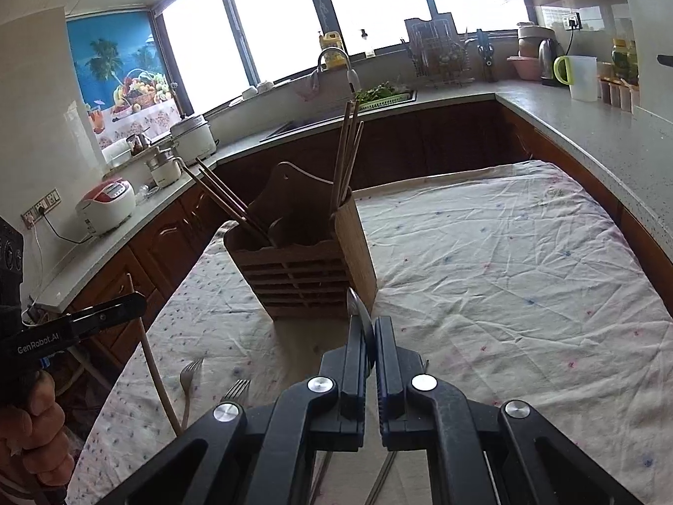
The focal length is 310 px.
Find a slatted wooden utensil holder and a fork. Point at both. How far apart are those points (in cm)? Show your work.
Slatted wooden utensil holder: pixel (319, 255), depth: about 30.7 cm
Fork: pixel (187, 373), depth: about 32.5 cm
Offset in the image plane: about 24.6 cm
Depth offset = 32.5 - 30.7 = 1.8 cm
Straight-line distance = sqrt(offset in the image plane^2 + depth offset^2) = sqrt(24.6^2 + 1.8^2) = 24.7 cm
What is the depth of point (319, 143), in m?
1.35
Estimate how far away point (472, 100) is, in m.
1.12
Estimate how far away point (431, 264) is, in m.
0.41
